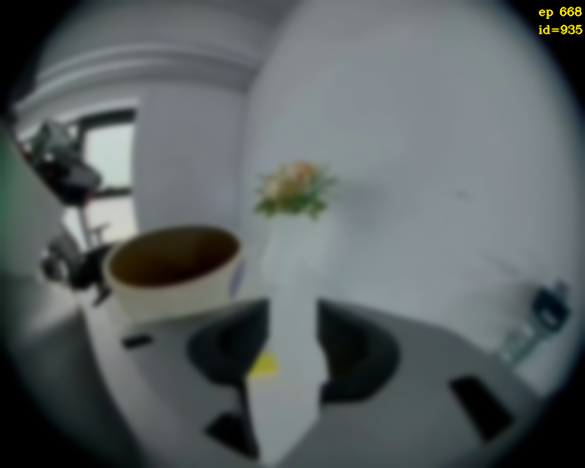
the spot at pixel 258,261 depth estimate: 46.5 cm
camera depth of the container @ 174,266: 19.5 cm
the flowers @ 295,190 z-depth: 27.0 cm
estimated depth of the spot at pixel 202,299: 9.8 cm
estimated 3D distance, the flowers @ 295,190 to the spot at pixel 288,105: 53.8 cm
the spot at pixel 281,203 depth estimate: 28.0 cm
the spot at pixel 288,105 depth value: 49.3 cm
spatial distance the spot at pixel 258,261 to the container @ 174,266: 28.7 cm
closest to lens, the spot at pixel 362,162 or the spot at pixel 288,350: the spot at pixel 288,350
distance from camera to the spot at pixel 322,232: 41.3 cm
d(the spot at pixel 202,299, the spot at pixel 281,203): 22.3 cm
